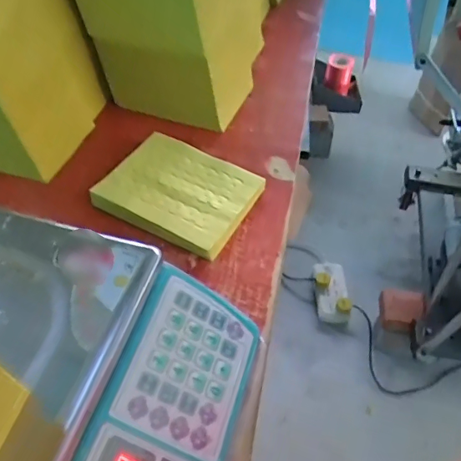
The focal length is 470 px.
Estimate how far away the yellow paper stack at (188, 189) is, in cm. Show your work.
Endpoints: (115, 167), (239, 225)
Real size ≈ 15.9 cm
Size in the image = √((239 - 115)² + (225 - 167)²) = 137 px
Depth = focal length · real size / size in the image = 470 · 15.9 / 137 = 54.5 cm
